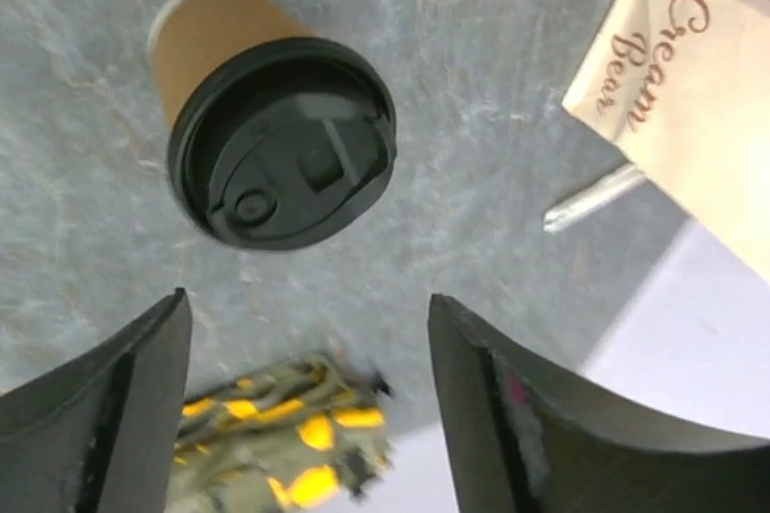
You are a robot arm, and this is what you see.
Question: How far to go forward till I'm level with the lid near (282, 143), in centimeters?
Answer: Still 7.5 cm.

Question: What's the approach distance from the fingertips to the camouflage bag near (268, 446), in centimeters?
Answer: 11.3 cm from the fingertips.

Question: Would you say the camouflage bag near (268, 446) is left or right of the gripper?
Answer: Pretty sure it's left.

